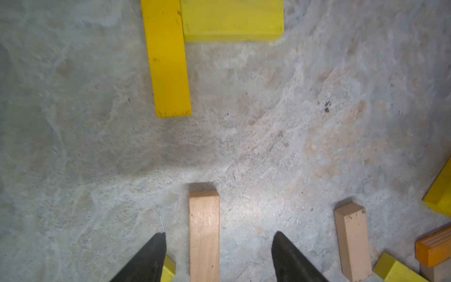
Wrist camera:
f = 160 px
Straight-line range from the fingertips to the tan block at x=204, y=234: 6 cm.
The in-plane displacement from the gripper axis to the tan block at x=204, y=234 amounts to 1 cm left and 5 cm down.
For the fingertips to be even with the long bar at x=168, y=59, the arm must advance 8 cm.
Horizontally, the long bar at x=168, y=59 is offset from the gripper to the left.
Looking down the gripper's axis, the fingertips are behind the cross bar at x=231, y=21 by 10 cm.
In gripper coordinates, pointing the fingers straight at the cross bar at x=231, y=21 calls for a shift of 1 cm right and 12 cm up.
